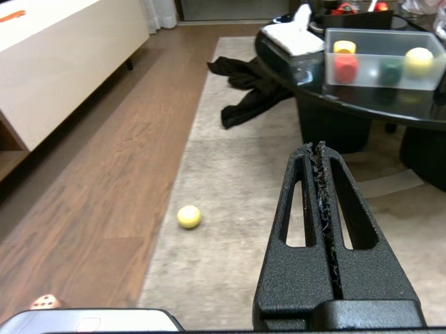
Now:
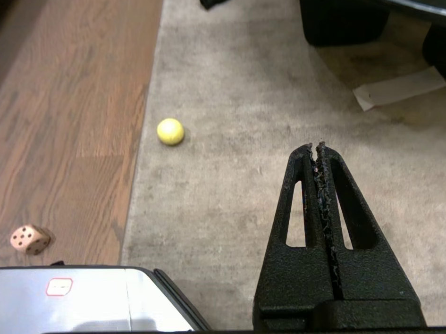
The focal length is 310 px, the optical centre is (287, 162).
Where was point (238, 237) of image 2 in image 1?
[241, 310]
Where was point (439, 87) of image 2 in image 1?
[417, 185]
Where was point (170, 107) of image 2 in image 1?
[190, 199]
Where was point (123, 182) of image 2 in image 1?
[142, 260]
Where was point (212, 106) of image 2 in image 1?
[225, 199]
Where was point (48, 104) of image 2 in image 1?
[88, 196]
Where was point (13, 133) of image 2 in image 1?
[53, 218]
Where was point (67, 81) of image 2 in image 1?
[107, 179]
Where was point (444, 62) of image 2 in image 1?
[417, 164]
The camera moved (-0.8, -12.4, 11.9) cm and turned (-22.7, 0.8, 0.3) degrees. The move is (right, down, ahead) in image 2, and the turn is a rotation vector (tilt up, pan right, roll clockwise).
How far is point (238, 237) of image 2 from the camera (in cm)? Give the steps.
Same point in image 1: (241, 310)
Lens distortion: small
Without the rotation = (241, 310) rotated by (22.7, -0.8, -0.3) degrees = (242, 178)
Parallax in y = 178 - 237 = -59 px
Pixels from centre = 178 - 162 = 16 px
Depth = (focal length · move down - pixels from centre · move ahead) / parallax = (310 · (-12.4) - 16 · 11.9) / (-59) = (-3844 - 190.4) / (-59) = -4034.4 / (-59) = 68.4 cm
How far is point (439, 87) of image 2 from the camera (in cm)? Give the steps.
Same point in image 1: (417, 185)
Lens distortion: small
Without the rotation = (417, 185) rotated by (22.7, -0.8, -0.3) degrees = (418, 58)
Parallax in y = 58 - 87 = -29 px
Pixels from centre = 58 - 162 = -104 px
Depth = (focal length · move down - pixels from centre · move ahead) / parallax = (310 · (-12.4) - (-104) · 11.9) / (-29) = (-3844 - (-1237.6)) / (-29) = -2606.4 / (-29) = 89.9 cm
